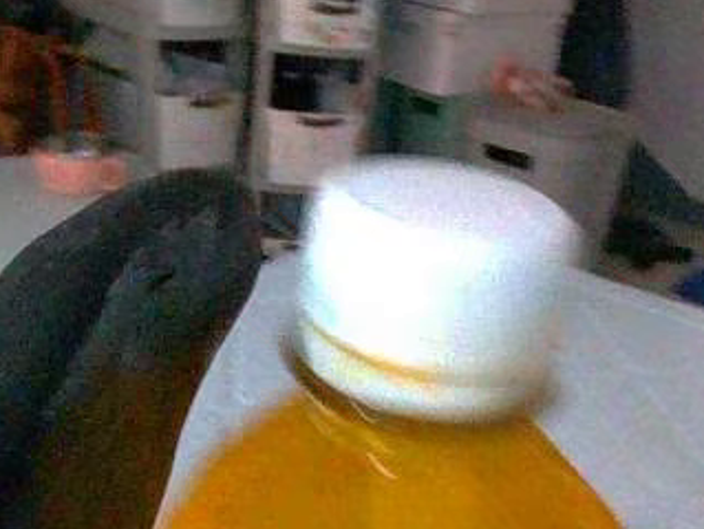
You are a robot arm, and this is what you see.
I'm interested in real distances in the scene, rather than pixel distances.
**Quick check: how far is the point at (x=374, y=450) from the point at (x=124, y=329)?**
My estimate is 3.0 cm.

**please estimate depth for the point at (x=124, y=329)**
The depth is 7.5 cm.

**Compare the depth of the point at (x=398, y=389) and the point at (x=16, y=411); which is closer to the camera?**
The point at (x=16, y=411) is closest.

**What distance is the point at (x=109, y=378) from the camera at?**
The depth is 7.2 cm.

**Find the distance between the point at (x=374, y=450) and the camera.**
Its depth is about 9.2 cm.

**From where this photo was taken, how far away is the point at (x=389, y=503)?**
Somewhere near 9.3 cm.

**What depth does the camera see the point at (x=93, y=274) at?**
7.5 cm, roughly.

